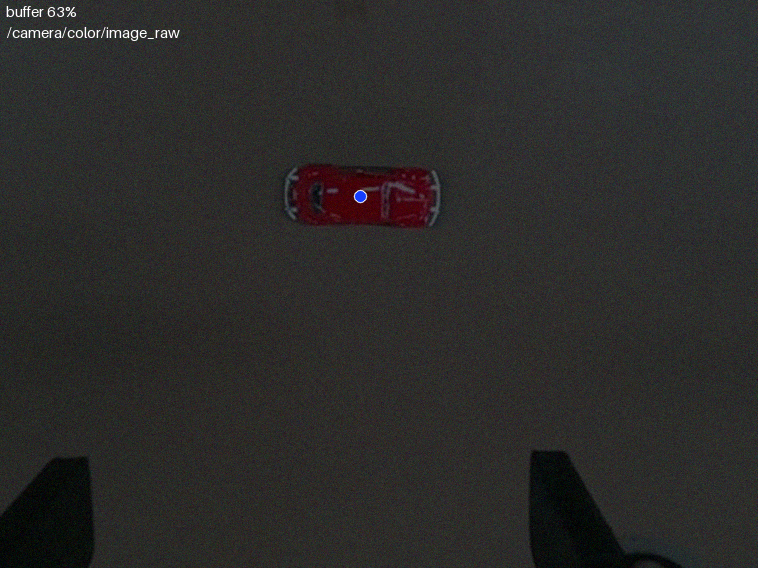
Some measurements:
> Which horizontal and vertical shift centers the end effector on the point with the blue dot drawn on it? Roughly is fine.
0.01 m right and 0.02 m up.
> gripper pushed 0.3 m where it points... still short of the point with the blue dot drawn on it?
Yes.
